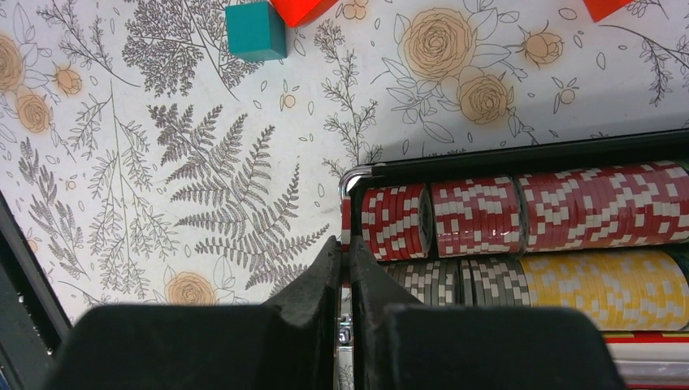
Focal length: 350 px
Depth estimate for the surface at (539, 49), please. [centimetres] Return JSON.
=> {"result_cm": 19.0}
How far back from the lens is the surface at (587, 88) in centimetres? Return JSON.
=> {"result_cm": 18.9}
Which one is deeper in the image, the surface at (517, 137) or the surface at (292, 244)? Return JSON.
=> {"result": "surface at (292, 244)"}
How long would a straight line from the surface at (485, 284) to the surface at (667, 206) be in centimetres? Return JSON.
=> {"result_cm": 8.3}
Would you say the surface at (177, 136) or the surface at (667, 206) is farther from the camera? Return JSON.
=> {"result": "surface at (177, 136)"}
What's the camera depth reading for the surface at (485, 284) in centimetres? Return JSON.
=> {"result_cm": 17.4}
